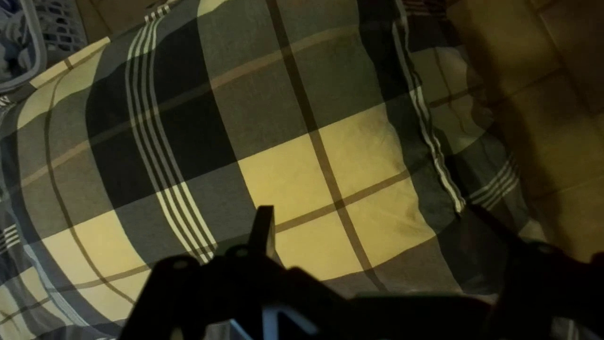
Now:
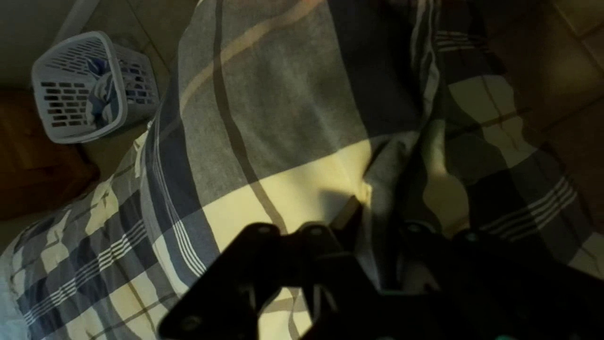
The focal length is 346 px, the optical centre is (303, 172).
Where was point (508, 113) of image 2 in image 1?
[458, 92]
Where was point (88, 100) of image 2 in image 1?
[0, 43]
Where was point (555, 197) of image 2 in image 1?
[498, 184]
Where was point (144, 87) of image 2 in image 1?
[69, 31]
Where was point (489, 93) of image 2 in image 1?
[441, 68]
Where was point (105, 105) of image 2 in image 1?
[21, 49]
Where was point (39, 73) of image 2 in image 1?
out of view
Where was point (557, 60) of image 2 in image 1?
[513, 32]
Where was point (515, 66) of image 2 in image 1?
[472, 36]
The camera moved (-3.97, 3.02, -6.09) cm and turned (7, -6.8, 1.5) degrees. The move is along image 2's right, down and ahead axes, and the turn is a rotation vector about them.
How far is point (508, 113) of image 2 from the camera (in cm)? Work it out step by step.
Match in image 1: (458, 92)
Lens distortion: small
Corrected for the turn = (458, 92) rotated by (-7, 6.8, -1.5) degrees = (504, 127)
Parallax in y = 127 - 113 = 14 px
Pixels from centre = 127 - 172 = -45 px
Depth = (focal length × move down - pixels from centre × move ahead) / parallax = (346 × 3.02 - (-45) × (-6.09)) / 14 = (1044.92 - 274.05) / 14 = 770.87 / 14 = 55.1 cm
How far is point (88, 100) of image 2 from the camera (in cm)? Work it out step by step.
Match in image 1: (0, 43)
Lens distortion: small
Corrected for the turn = (0, 43) rotated by (-7, 6.8, -1.5) degrees = (72, 105)
Parallax in x = 72 - 88 = -16 px
Pixels from centre = 72 - 303 = -231 px
Depth = (focal length × move right - pixels from centre × move ahead) / parallax = (346 × (-3.97) - (-231) × (-6.09)) / (-16) = (-1373.62 - 1406.79) / (-16) = -2780.41 / (-16) = 173.8 cm
